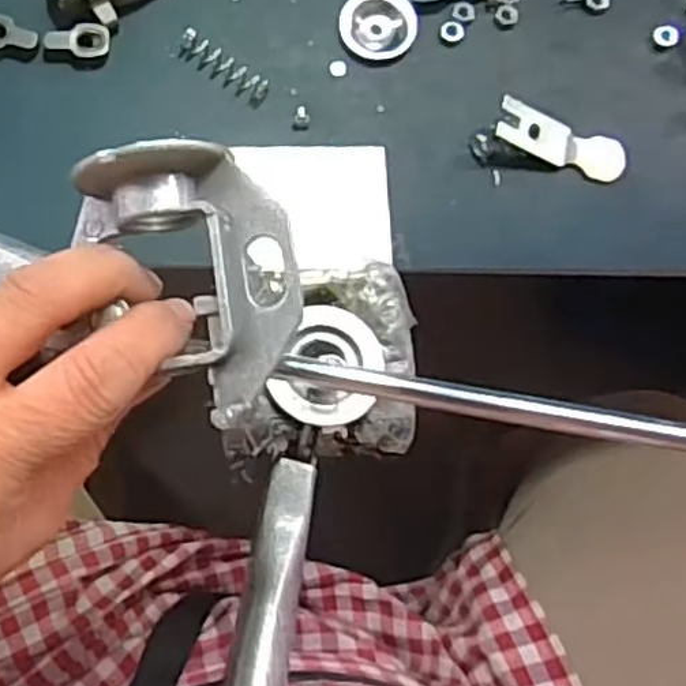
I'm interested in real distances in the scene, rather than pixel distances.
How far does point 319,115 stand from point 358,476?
63.8cm

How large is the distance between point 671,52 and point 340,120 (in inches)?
6.24

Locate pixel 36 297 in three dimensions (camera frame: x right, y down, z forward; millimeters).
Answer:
(-78, -11, 197)

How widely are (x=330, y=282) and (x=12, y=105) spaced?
0.558 ft

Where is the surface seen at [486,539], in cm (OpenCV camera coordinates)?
(8.3, 12.0, 57.8)

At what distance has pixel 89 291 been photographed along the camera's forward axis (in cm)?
20.7

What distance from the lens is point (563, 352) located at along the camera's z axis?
1048mm

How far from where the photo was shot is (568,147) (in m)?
0.39

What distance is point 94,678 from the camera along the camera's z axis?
0.46m

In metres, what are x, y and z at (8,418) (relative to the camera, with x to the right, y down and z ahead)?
(-0.082, 0.018, 0.190)

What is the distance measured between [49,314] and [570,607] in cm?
39.4

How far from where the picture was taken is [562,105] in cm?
39.6

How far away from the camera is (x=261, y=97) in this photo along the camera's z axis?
0.37 metres

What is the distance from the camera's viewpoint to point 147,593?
0.52 meters

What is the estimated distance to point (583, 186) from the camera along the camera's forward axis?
0.39m

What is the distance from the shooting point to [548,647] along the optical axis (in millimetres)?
508
